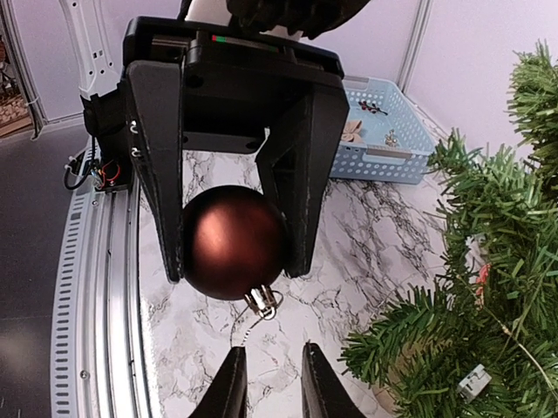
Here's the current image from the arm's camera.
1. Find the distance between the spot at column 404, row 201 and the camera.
48.7 cm.
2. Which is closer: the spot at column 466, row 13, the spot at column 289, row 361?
The spot at column 289, row 361.
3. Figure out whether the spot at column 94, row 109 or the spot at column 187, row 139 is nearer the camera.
The spot at column 187, row 139.
